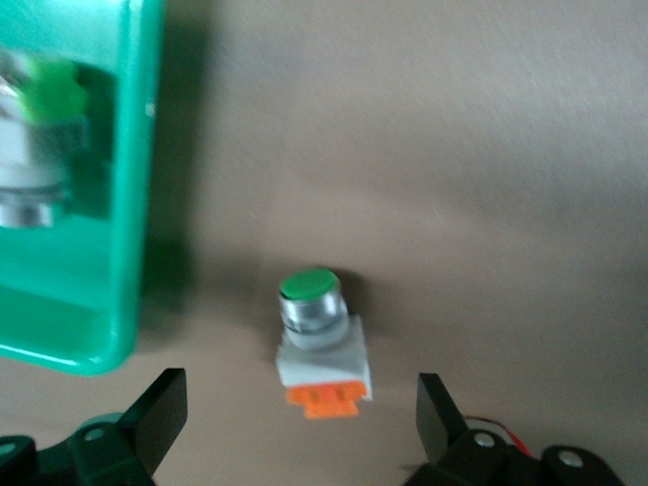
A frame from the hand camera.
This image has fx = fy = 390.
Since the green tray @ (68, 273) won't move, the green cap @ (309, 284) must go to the left in the image to meet it.
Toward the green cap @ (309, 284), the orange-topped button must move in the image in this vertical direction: up.
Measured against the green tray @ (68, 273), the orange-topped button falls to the right in the image.
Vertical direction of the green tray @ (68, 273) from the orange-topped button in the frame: up
